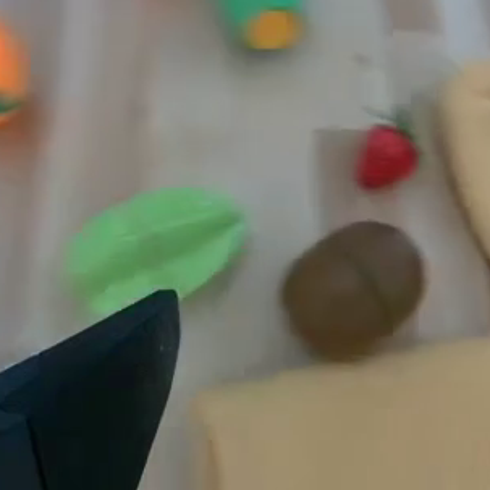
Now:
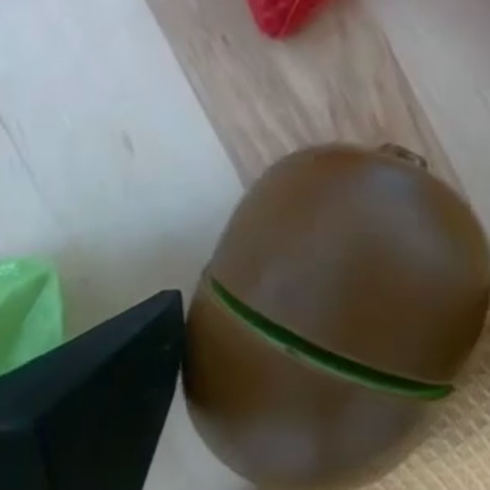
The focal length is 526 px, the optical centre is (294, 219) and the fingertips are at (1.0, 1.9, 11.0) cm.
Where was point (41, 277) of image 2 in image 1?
[232, 215]
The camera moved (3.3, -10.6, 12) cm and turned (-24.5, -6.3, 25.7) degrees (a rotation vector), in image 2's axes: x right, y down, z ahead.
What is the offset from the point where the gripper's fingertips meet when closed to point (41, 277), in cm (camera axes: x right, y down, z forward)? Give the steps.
Match in image 1: (232, 215)
Lens distortion: small
With the camera's turn undone = (232, 215) rotated by (24.5, 6.3, -25.7) degrees = (238, 1)
Disparity in y = 1 - 277 = -276 px
Pixels from centre = 1 - 219 = -218 px
Depth = (focal length * move down - pixels from centre * move ahead) / disparity = (526 * (-10.6) - (-218) * 12) / (-276) = (-5575.6 - (-2616)) / (-276) = -2959.6 / (-276) = 10.7 cm
Right of the camera = (x - centre x) * depth / focal length = (41 - 294) * 10.7 / 526 = -5.1 cm
Down from the camera = (y - centre y) * depth / focal length = (277 - 219) * 10.7 / 526 = 1.2 cm
From the fingertips = (right, down, depth) - fingertips = (-5.1, 1.2, 10.7) - (1.0, 1.9, 11.0) = (-6.1, -0.7, -0.3) cm
Between the fingers? no
